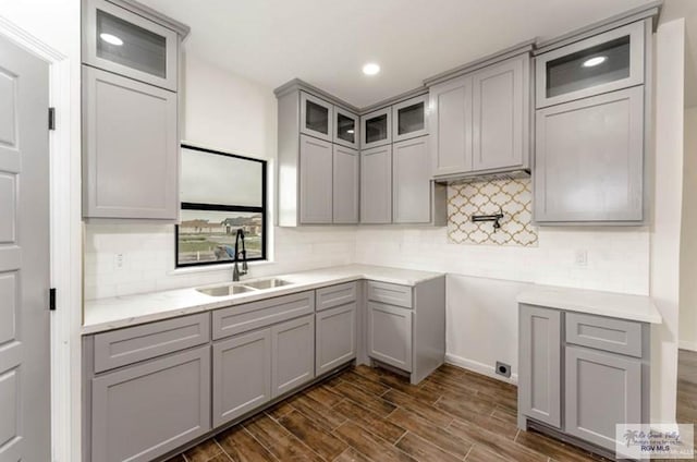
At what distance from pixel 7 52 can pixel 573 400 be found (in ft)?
11.3

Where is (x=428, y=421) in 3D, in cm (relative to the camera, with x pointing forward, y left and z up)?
(224, -59, -140)

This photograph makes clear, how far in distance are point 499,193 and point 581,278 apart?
0.97 m

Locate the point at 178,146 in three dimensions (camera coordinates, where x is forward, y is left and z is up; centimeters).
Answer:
(210, 118, 58)

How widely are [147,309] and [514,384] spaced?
2980mm

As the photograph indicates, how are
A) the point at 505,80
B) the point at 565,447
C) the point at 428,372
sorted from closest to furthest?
the point at 565,447, the point at 505,80, the point at 428,372

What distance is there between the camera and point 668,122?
2.01m

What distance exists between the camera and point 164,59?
80.4 inches

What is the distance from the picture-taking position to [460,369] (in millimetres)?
3047

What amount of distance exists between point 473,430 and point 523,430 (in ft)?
1.14

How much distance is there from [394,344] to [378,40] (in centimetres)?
258

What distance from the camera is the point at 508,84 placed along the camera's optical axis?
2416mm

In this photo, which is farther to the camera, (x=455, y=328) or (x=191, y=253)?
(x=455, y=328)

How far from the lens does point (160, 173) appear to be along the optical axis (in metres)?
2.02

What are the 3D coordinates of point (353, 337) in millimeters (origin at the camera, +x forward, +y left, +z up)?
(3039, -49, -1061)

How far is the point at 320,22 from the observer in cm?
206

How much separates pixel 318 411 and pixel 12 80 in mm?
2593

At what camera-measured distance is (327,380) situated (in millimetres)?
2826

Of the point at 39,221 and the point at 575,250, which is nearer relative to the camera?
the point at 39,221

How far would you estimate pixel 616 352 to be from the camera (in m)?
1.82

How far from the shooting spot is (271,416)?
2293mm

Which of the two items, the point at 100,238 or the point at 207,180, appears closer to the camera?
the point at 100,238

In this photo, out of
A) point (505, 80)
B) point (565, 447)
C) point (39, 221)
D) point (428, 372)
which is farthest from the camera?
point (428, 372)
